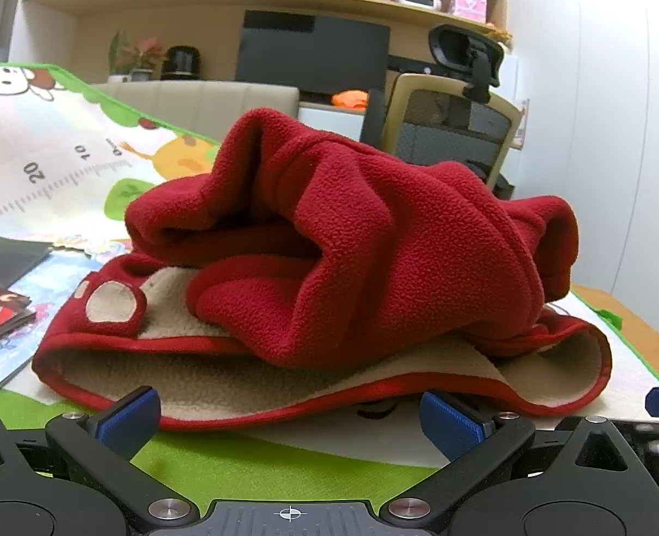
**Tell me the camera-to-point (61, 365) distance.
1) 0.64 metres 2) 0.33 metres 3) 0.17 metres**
3) 0.17 metres

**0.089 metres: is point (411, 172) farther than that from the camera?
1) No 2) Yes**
2) Yes

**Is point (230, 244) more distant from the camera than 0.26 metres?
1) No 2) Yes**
1) No

